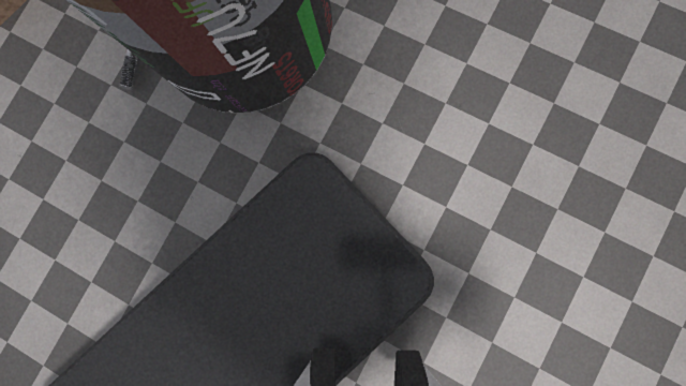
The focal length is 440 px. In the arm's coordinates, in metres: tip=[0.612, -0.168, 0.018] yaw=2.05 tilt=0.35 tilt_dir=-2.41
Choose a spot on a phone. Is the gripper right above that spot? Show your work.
Phone: at (269, 293)
Going straight down, the gripper lands at: (366, 357)
Gap right in the picture ≈ -0.035 m
Gap up in the picture ≈ 0.023 m
Picture right, in the arm's axes = (cos(yaw), sin(yaw)) = (cos(2.05), sin(2.05)) = (-0.461, 0.887)
Picture up, in the arm's axes = (-sin(yaw), cos(yaw)) = (-0.887, -0.461)
Move = gap right × picture right + gap up × picture up = -0.035 × (-0.461, 0.887) + 0.023 × (-0.887, -0.461) = (-0.004, -0.042) m
Target = tip + move = (0.612, -0.168) + (-0.004, -0.042) = (0.608, -0.210) m
Length of the move = √((-0.004)² + (-0.042)²) = 0.042 m
Lined up (within 0.02 m)? 0.042 ≥ 0.02, so no
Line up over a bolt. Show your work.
Bolt: at (128, 70)
Going straight down, the gripper lands at: (366, 357)
Gap right in the picture ≈ -0.099 m
Gap up in the picture ≈ 0.111 m
Picture right, in the arm's axes = (cos(yaw), sin(yaw)) = (cos(2.05), sin(2.05)) = (-0.461, 0.887)
Picture up, in the arm's axes = (-sin(yaw), cos(yaw)) = (-0.887, -0.461)
Move = gap right × picture right + gap up × picture up = -0.099 × (-0.461, 0.887) + 0.111 × (-0.887, -0.461) = (-0.053, -0.139) m
Target = tip + move = (0.612, -0.168) + (-0.053, -0.139) = (0.559, -0.307) m
Length of the move = √((-0.053)² + (-0.139)²) = 0.149 m
Already lined up (within 0.02 m)? 0.149 ≥ 0.02, so no
